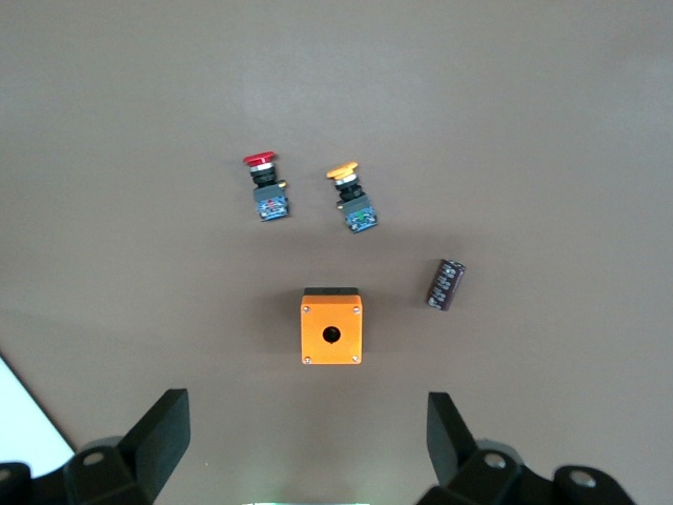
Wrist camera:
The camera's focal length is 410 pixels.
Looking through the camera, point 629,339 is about 564 millimeters away.
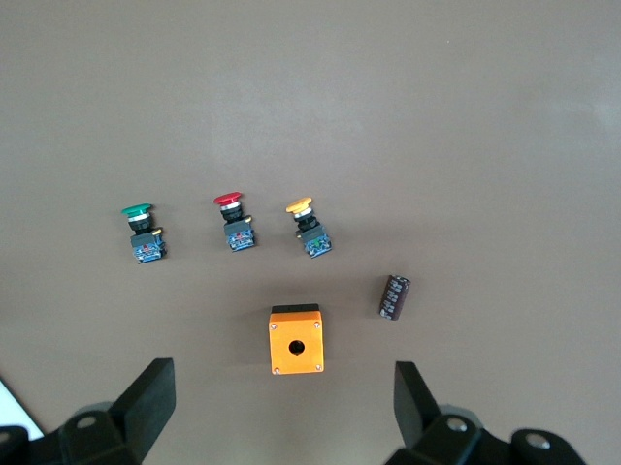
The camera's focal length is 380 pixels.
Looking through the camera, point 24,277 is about 542 millimeters away.
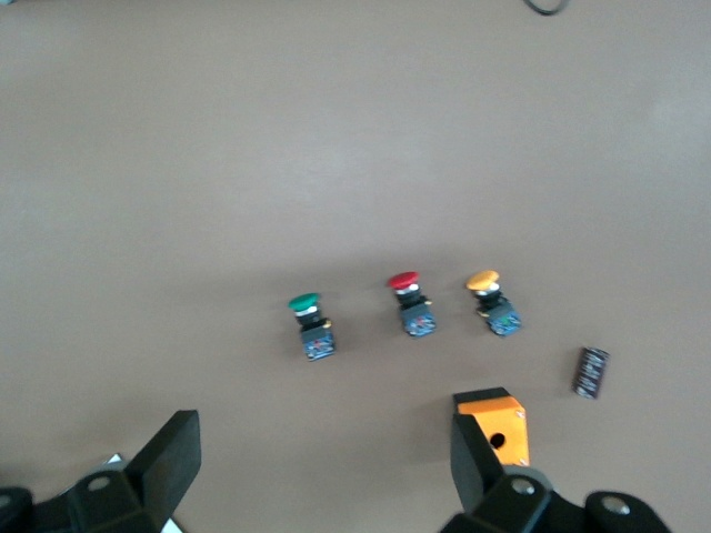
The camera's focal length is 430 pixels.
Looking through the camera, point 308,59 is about 509 millimeters away.
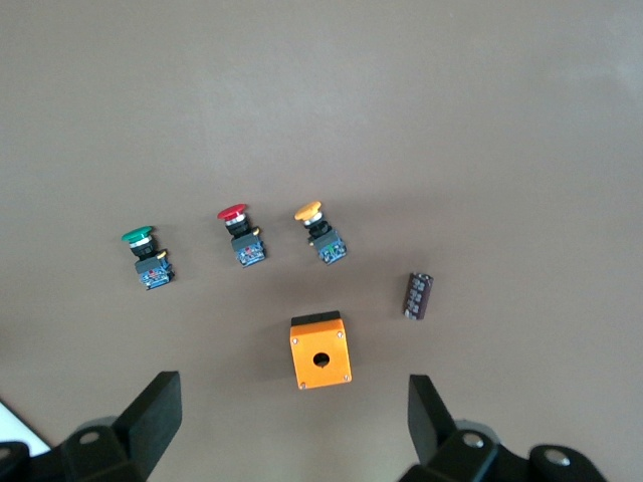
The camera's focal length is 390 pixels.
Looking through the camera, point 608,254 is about 568 millimeters away.
